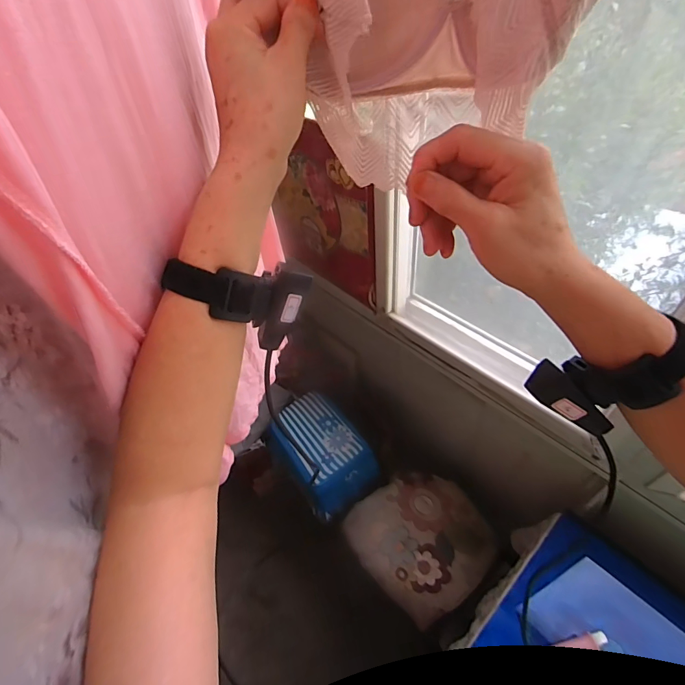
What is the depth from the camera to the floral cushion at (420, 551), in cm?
113.4
